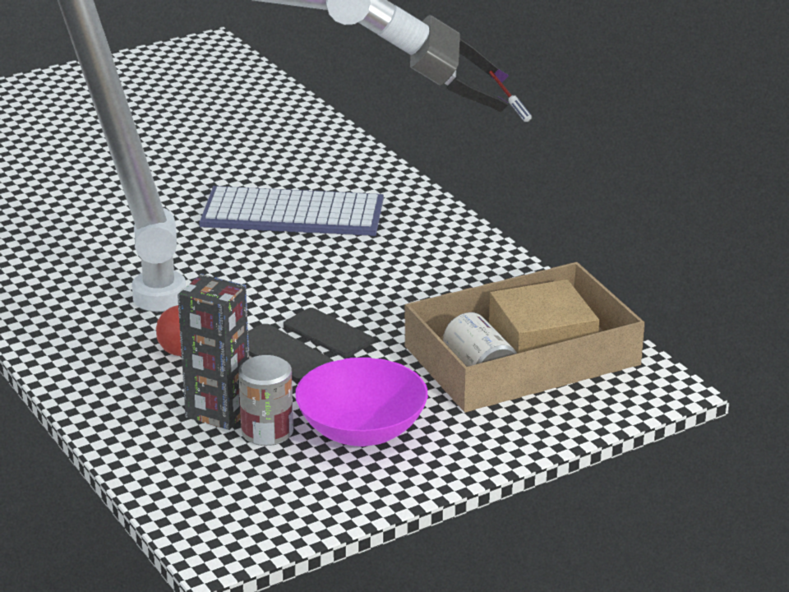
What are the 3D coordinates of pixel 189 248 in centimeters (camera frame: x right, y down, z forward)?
(-34.2, -7.9, 320.8)

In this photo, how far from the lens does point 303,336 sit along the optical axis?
2966 mm

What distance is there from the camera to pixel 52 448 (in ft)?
12.595

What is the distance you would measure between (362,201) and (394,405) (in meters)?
0.623

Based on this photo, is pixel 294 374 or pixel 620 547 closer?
pixel 294 374

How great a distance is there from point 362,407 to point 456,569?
811 mm

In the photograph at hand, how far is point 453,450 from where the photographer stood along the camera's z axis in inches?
106.82

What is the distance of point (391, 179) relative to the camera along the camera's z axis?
134.86 inches

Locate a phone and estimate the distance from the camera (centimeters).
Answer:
[286,349], 292.3 centimeters

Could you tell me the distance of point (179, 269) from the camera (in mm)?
3149

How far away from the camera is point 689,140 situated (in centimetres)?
504.2

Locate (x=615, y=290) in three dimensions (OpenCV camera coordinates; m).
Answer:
(0.502, -0.012, 4.376)

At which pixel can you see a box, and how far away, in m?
[541, 315], 2.880 m

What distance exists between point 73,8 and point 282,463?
2.370 ft

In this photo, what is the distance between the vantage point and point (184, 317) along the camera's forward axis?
268.9 cm

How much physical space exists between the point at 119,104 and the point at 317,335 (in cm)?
46.2

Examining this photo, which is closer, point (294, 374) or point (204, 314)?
point (204, 314)

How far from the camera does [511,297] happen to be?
9.597ft

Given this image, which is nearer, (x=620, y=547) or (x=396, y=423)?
(x=396, y=423)
